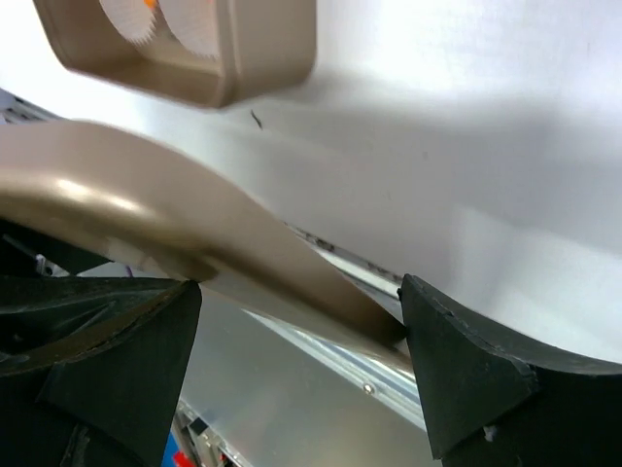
**whats the distance to the lid seen at (194, 233) from the gripper fingers
Report lengths in centimeters. Format: JSON**
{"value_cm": 6.0}

